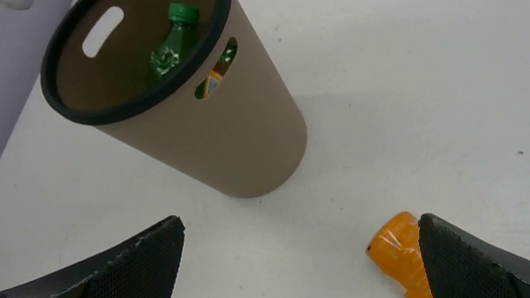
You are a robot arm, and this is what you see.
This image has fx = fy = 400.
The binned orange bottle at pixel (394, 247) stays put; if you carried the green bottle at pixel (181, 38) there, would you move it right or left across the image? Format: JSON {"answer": "right"}
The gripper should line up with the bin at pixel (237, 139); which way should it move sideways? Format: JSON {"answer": "left"}
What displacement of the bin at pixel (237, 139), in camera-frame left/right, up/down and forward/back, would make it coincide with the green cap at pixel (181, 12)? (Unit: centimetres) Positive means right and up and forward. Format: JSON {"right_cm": -5.9, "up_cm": 13.0, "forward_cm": 0.5}
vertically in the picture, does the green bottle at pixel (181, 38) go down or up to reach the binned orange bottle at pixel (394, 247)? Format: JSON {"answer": "down"}
